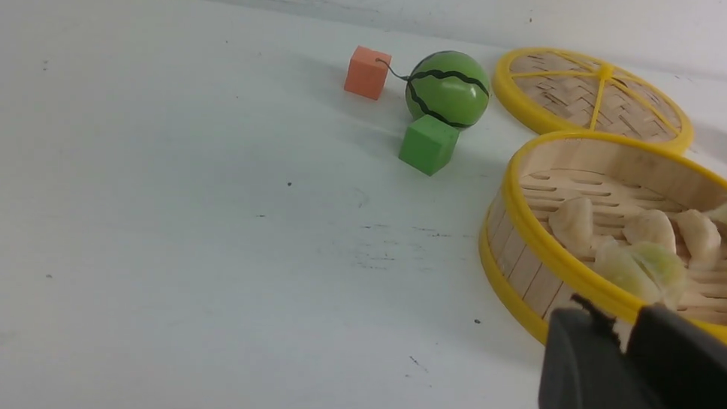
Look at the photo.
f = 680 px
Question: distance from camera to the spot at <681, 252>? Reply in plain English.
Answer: The spot at <681, 252> appears at a camera distance of 52.4 cm.

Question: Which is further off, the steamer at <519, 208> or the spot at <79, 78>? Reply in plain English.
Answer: Between the spot at <79, 78> and the steamer at <519, 208>, the one that lies farther from the camera is the spot at <79, 78>.

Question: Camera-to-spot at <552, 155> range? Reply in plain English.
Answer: Along the camera's viewing axis, the spot at <552, 155> is 56.5 cm out.

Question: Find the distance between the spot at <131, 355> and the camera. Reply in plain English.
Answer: The photo places the spot at <131, 355> at a depth of 37.7 cm.

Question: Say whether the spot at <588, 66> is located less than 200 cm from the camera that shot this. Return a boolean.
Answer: True

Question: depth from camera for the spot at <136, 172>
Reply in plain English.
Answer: The spot at <136, 172> sits 50.3 cm from the camera.

